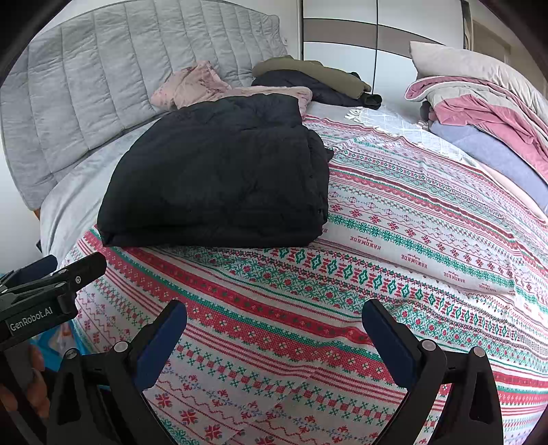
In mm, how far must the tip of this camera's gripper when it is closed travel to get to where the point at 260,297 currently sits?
85

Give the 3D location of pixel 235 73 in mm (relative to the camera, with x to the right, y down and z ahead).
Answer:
(-203, -859, 860)

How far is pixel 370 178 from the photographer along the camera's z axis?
0.364 meters

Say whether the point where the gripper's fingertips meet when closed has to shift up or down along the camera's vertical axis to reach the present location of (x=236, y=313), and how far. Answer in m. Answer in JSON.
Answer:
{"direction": "down", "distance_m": 0.040}

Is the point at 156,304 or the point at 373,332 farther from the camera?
the point at 156,304

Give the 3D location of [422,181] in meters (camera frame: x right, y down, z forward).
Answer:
(0.321, -0.116, 0.362)

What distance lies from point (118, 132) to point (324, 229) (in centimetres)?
74.3

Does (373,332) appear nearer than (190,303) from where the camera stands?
Yes

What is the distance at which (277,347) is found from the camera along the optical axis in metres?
0.172

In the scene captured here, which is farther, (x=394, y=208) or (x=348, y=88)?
(x=348, y=88)

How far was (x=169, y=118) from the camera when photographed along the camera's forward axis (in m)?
0.280

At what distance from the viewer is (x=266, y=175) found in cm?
21.2

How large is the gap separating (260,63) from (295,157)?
1.051 meters

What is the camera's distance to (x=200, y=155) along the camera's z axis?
22.5 cm

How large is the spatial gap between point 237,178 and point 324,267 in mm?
135

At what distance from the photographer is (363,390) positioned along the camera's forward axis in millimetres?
138

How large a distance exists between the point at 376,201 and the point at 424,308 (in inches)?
7.55

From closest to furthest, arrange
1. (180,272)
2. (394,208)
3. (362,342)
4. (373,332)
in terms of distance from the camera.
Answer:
(373,332) → (362,342) → (180,272) → (394,208)

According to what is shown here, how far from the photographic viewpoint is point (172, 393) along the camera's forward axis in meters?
0.137

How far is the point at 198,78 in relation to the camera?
600 mm

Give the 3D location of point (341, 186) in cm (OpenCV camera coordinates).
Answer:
(11.6, -8.4, 34.2)

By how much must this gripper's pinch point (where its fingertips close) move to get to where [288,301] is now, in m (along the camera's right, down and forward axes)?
(0.014, 0.030, 0.076)

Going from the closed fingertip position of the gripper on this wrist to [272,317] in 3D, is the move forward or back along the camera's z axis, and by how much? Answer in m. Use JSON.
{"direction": "forward", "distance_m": 0.064}

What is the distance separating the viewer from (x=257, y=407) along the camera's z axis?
133 mm

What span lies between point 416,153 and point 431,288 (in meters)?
0.449

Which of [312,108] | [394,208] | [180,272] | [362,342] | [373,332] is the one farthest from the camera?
[312,108]

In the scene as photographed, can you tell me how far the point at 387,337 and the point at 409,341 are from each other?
12mm
